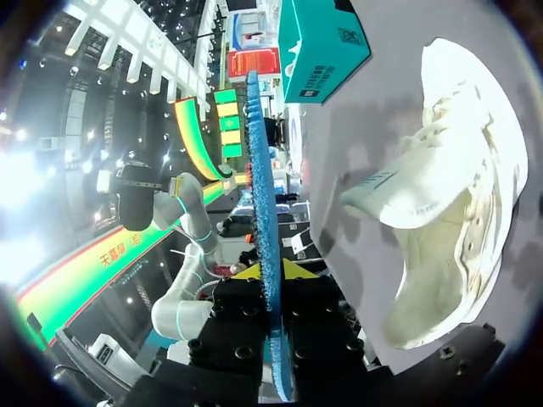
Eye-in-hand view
How far into the scene is point 299,71, counting from the camera? Measure in inches. Answer in a sentence.
=> The camera is separated from point 299,71 by 13.4 inches.
How far from the camera would you say point 324,65 is? Measure in inches. Answer in a sentence.
=> Point 324,65 appears at a camera distance of 12.0 inches.
How far away from the viewer does point 215,65 sit? Measure in inches. Answer in a sentence.
=> Along the camera's viewing axis, point 215,65 is 275.3 inches out.
Tell which is farther away: point 300,234 or point 377,106. Answer in a sentence.
=> In this photo, of point 300,234 and point 377,106, the more distant one is point 300,234.
which one closer to camera, point 209,164 or point 411,303? Answer in a sentence.
=> Looking at point 209,164 and point 411,303, what sits nearer the lens is point 411,303.
Let me check the distance from point 299,71 to point 324,65. Measure in inches. Answer in a sentence.
=> From point 299,71 to point 324,65 it is 2.5 inches.
Please estimate how far point 411,303 lies from point 215,65. Measure in inches. Answer in a sentence.
=> A straight line from point 411,303 to point 215,65 would be 395.8 inches long.
